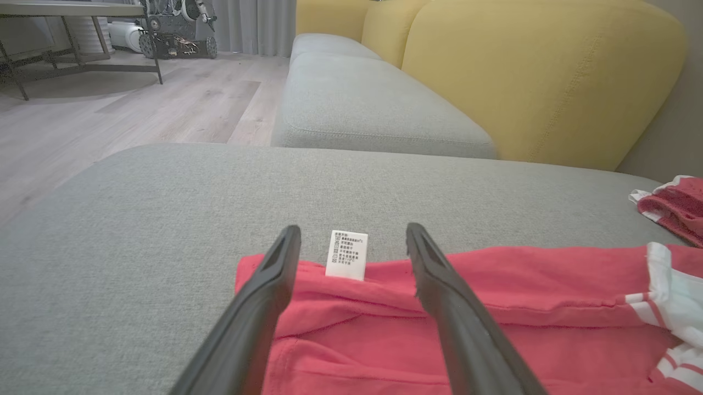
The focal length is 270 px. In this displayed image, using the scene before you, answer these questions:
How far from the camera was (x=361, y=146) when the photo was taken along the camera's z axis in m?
0.61

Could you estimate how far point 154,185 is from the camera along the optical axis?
0.959ft

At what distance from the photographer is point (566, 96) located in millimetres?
570

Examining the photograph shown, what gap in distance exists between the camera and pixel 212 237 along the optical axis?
0.764ft

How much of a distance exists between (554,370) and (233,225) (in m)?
0.27

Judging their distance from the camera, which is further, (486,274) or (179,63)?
(179,63)

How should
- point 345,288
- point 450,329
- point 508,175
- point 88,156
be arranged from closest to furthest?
point 450,329 → point 345,288 → point 508,175 → point 88,156

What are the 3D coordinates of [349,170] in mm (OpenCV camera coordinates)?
(-3, -53, 362)

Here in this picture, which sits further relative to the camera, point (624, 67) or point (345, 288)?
point (624, 67)

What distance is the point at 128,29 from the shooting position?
2465 millimetres

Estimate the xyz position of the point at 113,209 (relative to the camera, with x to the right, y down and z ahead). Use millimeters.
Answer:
(-233, 0, 255)

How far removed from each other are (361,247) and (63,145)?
4.873 ft

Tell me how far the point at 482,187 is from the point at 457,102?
702mm

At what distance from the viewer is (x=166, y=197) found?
0.901ft

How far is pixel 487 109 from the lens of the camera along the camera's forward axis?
0.78 metres

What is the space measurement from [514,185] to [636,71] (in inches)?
18.75

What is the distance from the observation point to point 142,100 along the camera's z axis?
1.53 m

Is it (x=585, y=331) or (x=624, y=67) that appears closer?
(x=585, y=331)

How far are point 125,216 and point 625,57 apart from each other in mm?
876

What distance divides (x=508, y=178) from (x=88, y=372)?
0.48 m

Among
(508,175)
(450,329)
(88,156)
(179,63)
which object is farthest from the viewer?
(179,63)

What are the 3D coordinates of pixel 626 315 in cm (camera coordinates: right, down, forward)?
(20.4, 7.9, 18.8)

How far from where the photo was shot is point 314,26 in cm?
250.4
